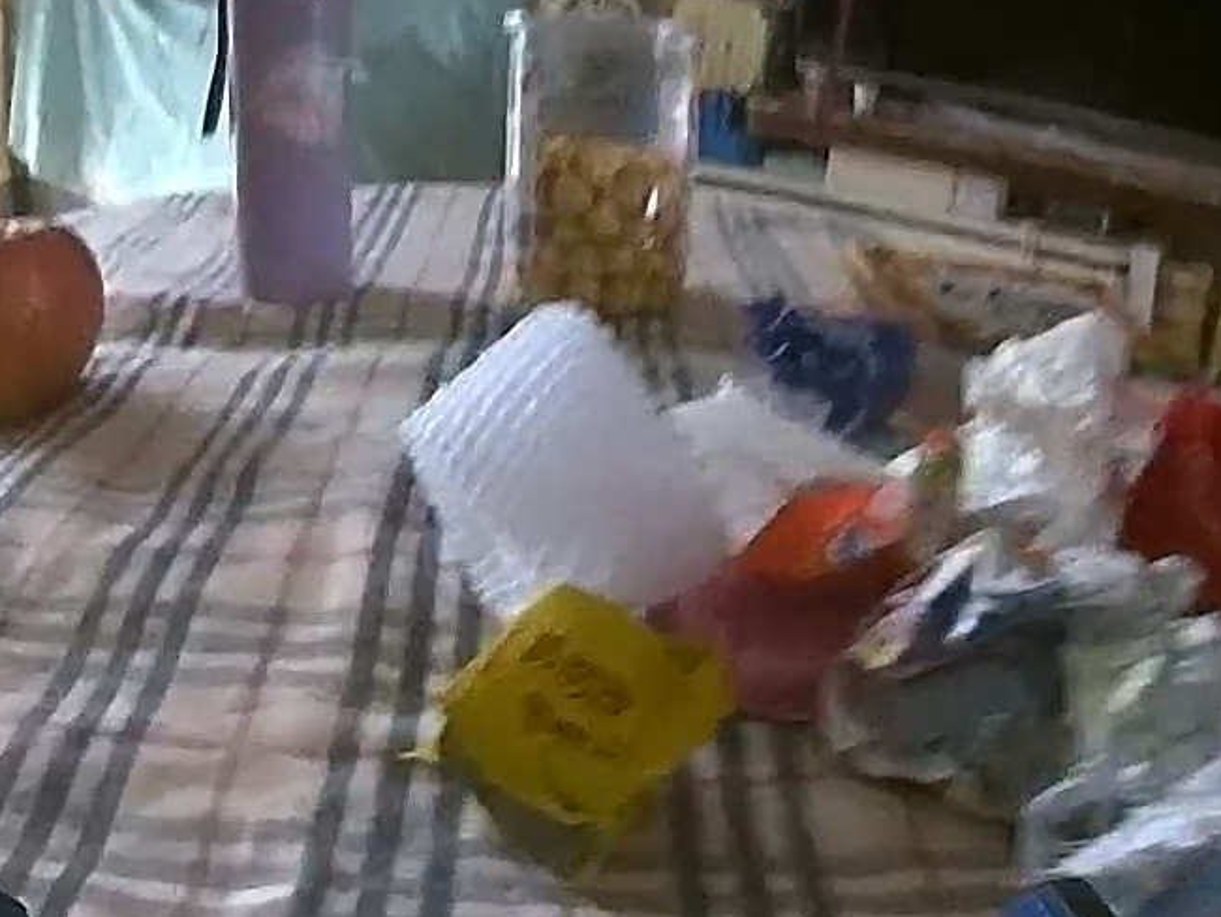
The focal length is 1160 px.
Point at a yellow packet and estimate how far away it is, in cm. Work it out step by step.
Pixel: (585, 713)
Endpoints: (500, 634), (664, 786)
Span in the image = √((664 - 500)² + (786 - 634)²) = 224 px
Actual span ≈ 4.3 cm
Distance = focal length × actual span / span in the image = 1160 × 4.3 / 224 = 22.3 cm
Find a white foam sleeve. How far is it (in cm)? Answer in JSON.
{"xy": [566, 478], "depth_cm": 27.5}
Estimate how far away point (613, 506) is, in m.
0.274
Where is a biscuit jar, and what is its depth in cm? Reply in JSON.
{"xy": [603, 158], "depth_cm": 53.0}
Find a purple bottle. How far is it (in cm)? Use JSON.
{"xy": [293, 121], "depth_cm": 53.4}
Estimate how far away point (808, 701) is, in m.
0.272
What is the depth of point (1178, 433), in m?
0.291
